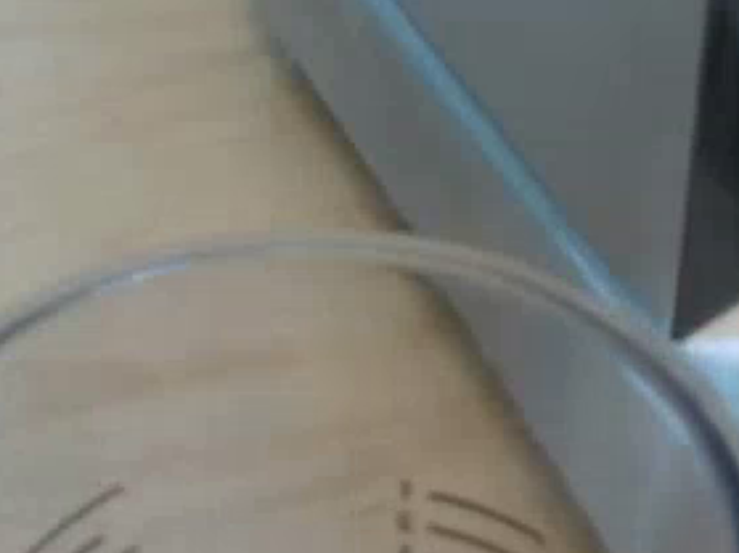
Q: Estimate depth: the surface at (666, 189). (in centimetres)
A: That's 18.6 centimetres.
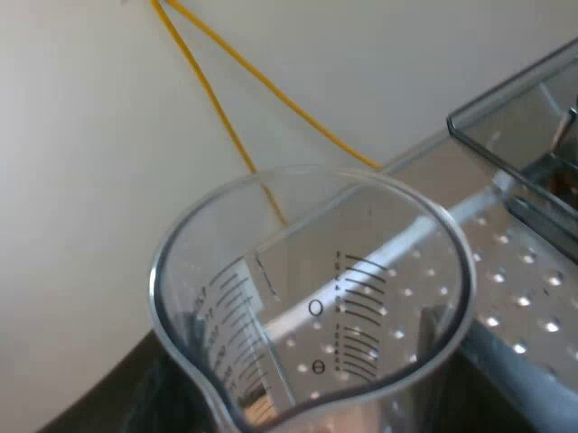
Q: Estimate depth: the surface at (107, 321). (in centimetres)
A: That's 107.5 centimetres.
